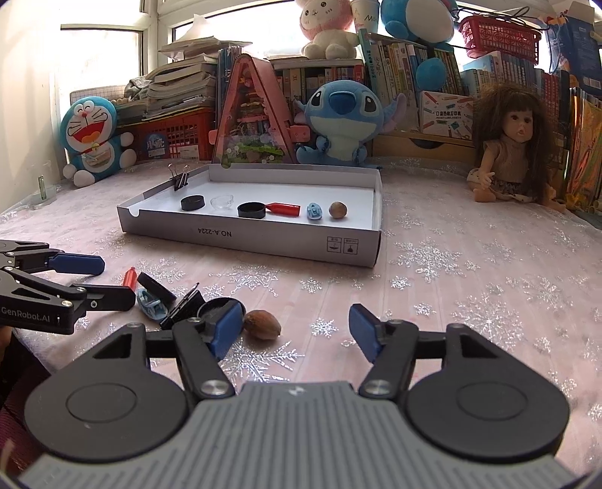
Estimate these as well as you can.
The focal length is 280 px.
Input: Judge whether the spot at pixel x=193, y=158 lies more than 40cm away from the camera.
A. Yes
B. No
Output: A.
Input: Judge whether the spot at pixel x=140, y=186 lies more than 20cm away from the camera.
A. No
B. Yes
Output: B.
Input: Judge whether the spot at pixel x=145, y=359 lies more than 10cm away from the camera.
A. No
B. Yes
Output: A.
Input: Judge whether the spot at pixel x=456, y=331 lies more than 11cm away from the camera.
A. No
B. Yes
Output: A.
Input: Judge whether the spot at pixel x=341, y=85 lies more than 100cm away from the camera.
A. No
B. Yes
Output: A.
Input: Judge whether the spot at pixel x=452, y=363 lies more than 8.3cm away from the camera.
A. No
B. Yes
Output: A.
